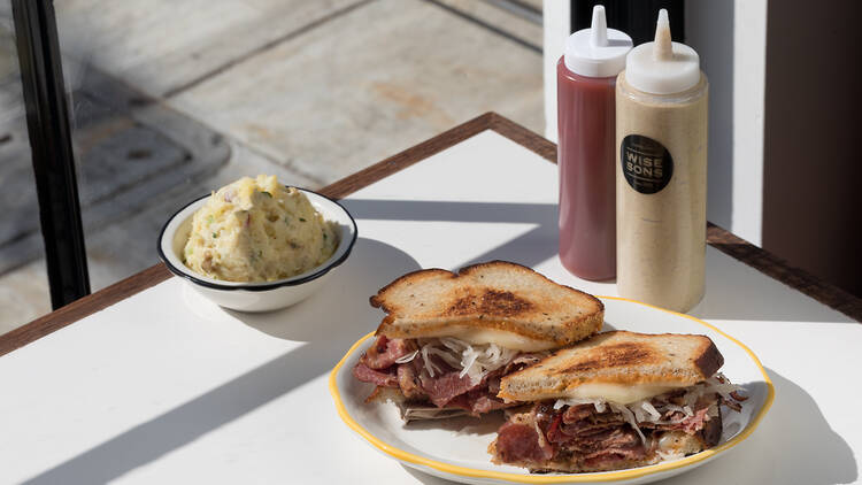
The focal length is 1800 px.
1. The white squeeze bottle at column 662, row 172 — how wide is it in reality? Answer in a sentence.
The width across the white squeeze bottle at column 662, row 172 works out to 5.6 centimeters.
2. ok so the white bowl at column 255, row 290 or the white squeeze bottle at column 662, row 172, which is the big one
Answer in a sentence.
Between the white bowl at column 255, row 290 and the white squeeze bottle at column 662, row 172, the one that would be longer end to end is the white squeeze bottle.
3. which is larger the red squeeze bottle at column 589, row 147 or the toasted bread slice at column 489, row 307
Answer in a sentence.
Going by longest dimension, the larger of the red squeeze bottle at column 589, row 147 and the toasted bread slice at column 489, row 307 is the red squeeze bottle.
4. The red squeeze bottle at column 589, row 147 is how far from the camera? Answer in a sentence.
From where the picture was taken, the red squeeze bottle at column 589, row 147 is about 118.1 centimeters away.
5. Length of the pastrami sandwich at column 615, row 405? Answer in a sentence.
In real life, the pastrami sandwich at column 615, row 405 is about 13.5 centimeters long.
